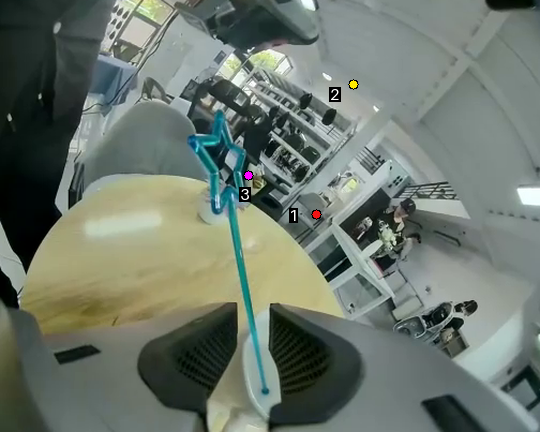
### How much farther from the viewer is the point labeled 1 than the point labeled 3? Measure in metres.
1.14 meters.

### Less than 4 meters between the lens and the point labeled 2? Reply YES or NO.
YES.

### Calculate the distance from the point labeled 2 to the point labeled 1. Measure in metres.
2.56 meters.

